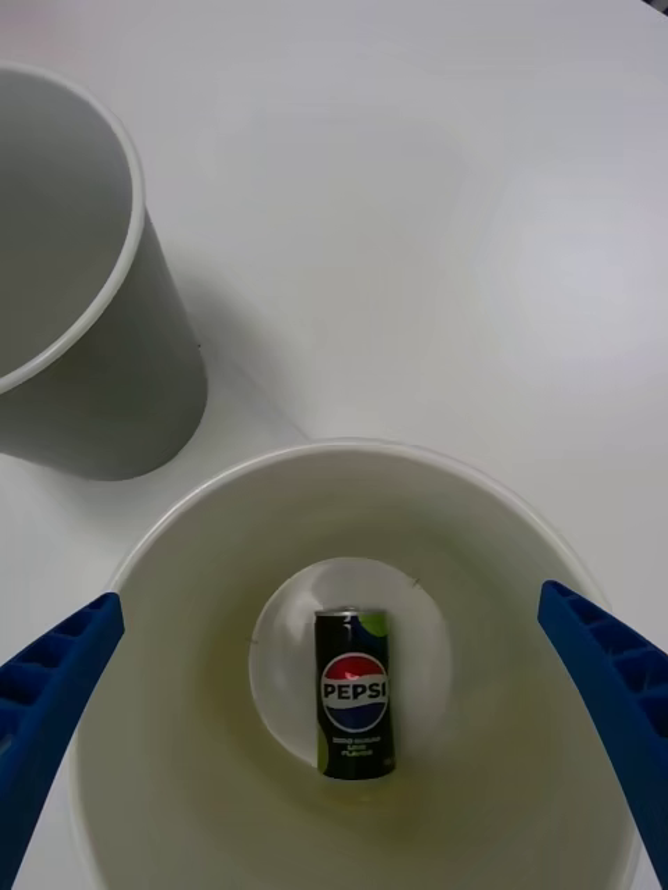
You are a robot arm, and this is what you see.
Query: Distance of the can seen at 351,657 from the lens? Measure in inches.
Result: about 13.5in
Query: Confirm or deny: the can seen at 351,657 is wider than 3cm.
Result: yes
